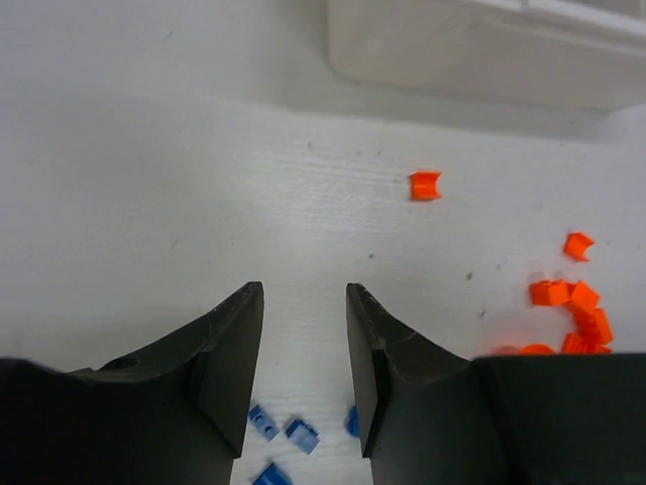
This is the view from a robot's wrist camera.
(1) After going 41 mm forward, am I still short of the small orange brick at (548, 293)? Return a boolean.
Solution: true
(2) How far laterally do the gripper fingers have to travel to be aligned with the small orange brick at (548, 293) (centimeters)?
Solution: 15.4 cm to the right
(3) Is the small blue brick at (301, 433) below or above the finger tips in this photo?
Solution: below
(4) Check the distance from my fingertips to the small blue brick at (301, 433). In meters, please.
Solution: 0.106 m
